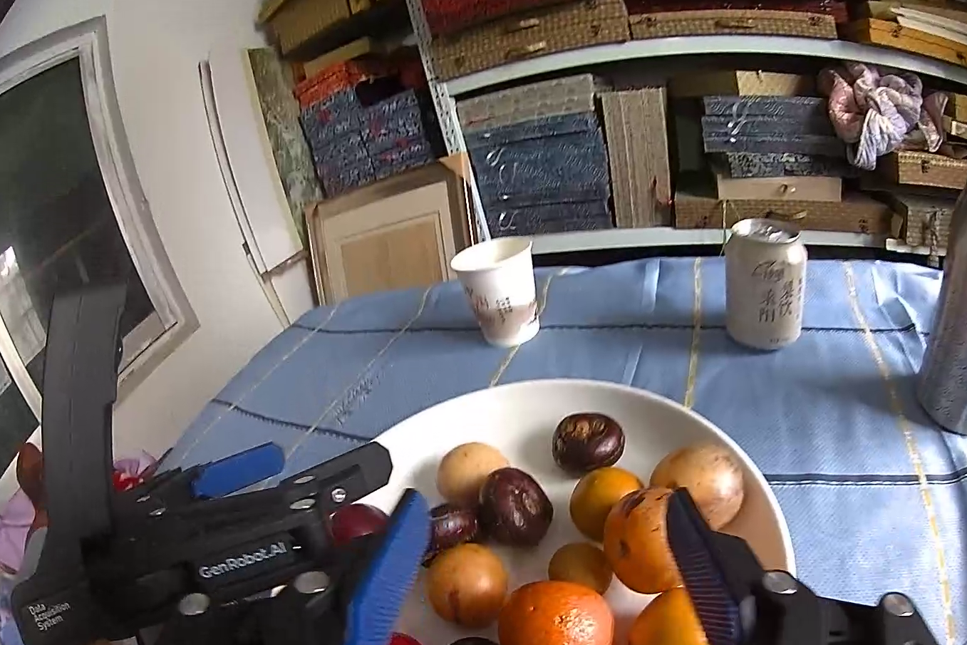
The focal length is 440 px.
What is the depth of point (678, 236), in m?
1.120
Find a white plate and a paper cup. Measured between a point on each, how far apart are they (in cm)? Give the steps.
White plate: at (516, 416), depth ≈ 28.0 cm
Paper cup: at (496, 271), depth ≈ 34.7 cm
Difference across the image ≈ 11.4 cm
Depth difference = 34.7 - 28.0 = 6.7 cm
Straight-line distance = √(difference across the image² + depth difference²) = √(11.4² + 6.7²) = 13.2 cm
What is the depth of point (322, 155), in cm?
128.2
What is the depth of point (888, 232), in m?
0.888
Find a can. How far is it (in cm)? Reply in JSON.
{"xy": [765, 256], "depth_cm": 27.2}
